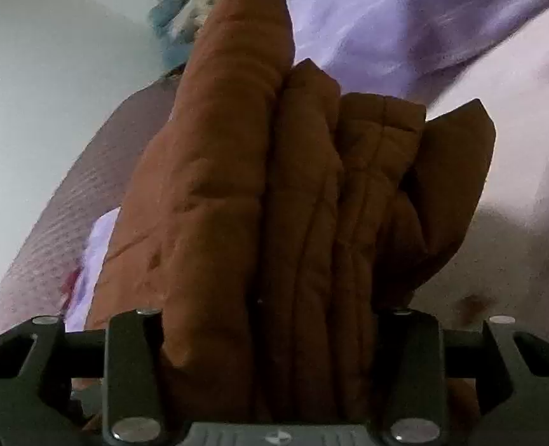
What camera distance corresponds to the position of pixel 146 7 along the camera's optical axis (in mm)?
2716

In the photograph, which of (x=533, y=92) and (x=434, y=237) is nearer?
(x=434, y=237)

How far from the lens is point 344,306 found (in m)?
0.09

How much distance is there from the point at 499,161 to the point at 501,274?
3.04 inches

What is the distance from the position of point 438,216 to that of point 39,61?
2.76m

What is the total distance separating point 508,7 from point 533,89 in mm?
85

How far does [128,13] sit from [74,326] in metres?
2.35

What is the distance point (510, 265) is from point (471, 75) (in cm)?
17.5

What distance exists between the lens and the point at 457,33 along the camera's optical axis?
13.00 inches

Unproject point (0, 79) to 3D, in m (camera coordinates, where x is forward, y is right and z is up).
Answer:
(2.170, -1.489, 0.745)

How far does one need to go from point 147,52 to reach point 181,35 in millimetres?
338

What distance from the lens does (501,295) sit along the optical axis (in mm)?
221

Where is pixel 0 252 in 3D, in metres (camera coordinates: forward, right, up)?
(1.860, -1.216, -0.156)

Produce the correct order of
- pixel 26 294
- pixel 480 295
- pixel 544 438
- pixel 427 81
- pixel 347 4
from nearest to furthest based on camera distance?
pixel 544 438 → pixel 480 295 → pixel 427 81 → pixel 347 4 → pixel 26 294

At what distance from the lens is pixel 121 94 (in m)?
2.48

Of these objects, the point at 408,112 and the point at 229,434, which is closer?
the point at 229,434

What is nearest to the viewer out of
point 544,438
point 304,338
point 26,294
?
point 544,438

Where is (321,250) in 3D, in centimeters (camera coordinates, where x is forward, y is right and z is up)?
(9.3, 0.9, -0.5)

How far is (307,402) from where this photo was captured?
89 mm

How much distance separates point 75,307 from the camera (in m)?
1.20

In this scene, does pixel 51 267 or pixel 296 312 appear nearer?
pixel 296 312

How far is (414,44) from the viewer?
13.93 inches

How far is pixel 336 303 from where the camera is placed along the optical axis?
0.308 feet
